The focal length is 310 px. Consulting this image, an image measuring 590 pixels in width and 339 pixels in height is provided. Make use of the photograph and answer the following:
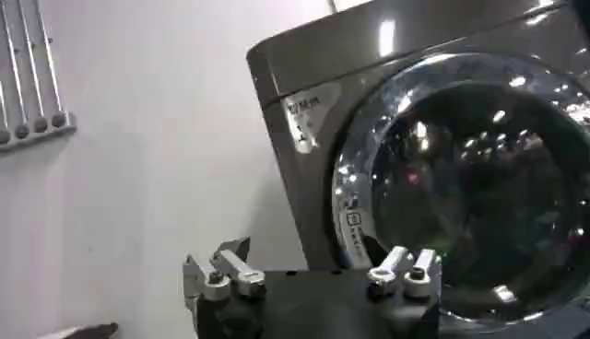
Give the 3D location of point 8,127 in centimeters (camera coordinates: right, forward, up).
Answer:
(-140.4, 148.0, 22.4)

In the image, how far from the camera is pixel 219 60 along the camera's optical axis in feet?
4.86

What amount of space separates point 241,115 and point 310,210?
3.108ft

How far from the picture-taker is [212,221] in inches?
54.78

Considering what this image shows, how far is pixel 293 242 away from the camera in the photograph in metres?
1.36

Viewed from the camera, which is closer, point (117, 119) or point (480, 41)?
point (480, 41)

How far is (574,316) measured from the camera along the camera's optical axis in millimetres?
492

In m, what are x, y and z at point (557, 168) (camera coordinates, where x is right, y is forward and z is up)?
(0.501, 0.578, 0.010)

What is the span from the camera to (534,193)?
579 mm

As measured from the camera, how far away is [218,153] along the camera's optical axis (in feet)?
4.68

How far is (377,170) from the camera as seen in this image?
57.6cm

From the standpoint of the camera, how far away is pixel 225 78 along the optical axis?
57.87 inches

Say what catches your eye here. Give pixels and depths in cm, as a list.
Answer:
- door [479, 185]: 59.2 cm

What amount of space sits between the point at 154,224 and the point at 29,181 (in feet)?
2.24

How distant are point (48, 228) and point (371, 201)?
5.284ft

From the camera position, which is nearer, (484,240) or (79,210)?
(484,240)

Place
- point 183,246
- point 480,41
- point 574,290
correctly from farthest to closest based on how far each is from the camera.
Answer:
1. point 183,246
2. point 480,41
3. point 574,290

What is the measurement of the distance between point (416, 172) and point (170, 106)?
125.6cm
